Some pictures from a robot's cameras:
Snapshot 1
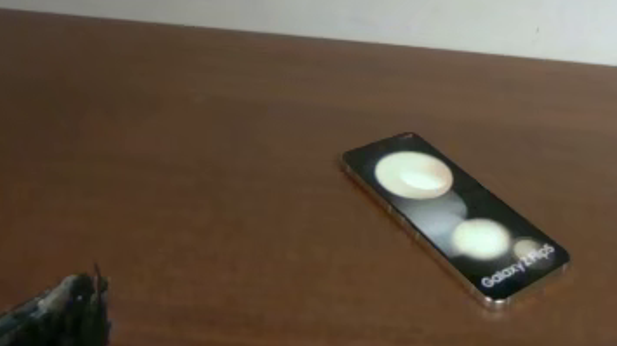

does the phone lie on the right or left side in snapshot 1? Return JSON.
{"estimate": "right"}
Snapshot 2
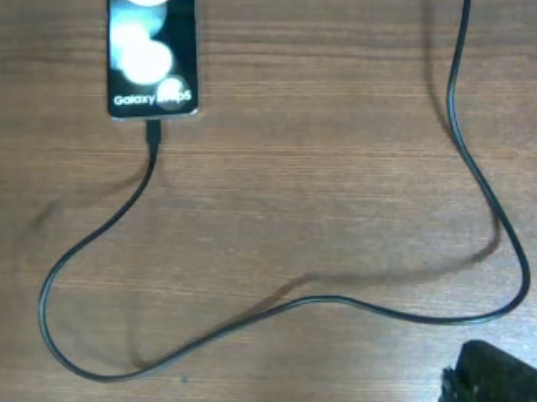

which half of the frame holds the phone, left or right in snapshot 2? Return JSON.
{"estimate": "left"}
